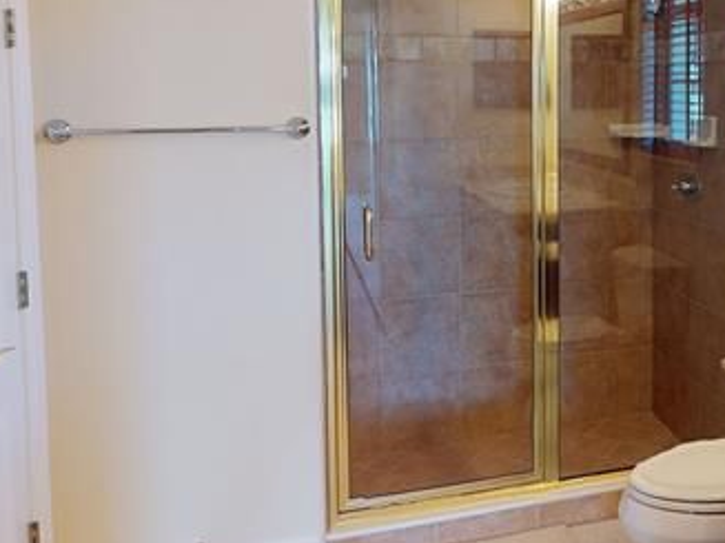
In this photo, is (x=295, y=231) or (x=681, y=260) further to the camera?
(x=681, y=260)

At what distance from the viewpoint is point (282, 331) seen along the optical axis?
2576mm

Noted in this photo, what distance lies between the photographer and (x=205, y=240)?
8.16 ft

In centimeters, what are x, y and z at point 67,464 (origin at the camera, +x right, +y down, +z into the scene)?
(-67, 45, 259)

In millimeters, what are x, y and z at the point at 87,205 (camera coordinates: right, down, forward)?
(-625, -185, 2428)

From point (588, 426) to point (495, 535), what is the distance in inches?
21.4

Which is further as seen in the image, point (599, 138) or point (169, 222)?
point (599, 138)

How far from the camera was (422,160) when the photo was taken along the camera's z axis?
299 centimetres

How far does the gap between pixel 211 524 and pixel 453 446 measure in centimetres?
86

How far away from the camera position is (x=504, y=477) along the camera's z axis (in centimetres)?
298

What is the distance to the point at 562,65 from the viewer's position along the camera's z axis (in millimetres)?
2769

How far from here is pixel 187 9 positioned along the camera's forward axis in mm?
2344

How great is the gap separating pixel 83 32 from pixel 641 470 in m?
1.74

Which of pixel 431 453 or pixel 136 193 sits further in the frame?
pixel 431 453

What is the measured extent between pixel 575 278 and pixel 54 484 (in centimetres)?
162

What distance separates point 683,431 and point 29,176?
2.23 metres

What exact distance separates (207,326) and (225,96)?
61 cm

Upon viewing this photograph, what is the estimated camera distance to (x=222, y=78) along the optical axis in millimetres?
2390

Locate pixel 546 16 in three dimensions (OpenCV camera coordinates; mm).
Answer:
(596, -829, 2721)

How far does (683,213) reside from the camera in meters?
2.98

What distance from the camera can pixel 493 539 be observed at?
110 inches
